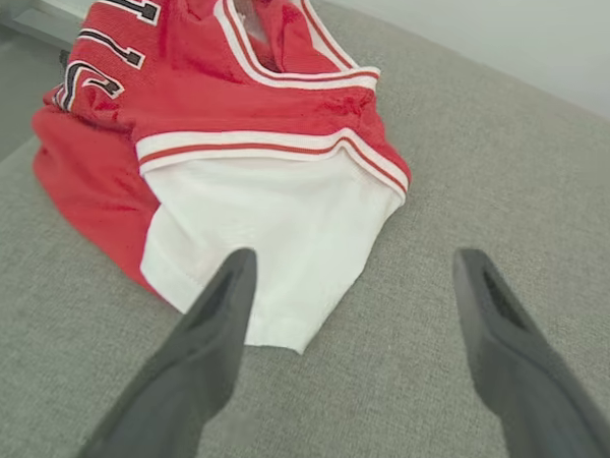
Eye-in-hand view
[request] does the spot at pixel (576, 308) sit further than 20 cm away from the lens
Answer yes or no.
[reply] yes
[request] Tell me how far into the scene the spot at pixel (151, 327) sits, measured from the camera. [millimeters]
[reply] 244 mm
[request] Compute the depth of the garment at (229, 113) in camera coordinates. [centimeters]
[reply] 27.4 cm
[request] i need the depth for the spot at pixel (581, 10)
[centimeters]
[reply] 50.1 cm
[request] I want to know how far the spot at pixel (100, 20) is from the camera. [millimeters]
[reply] 304 mm
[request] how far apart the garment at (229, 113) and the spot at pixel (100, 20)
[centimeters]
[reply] 10.7 cm
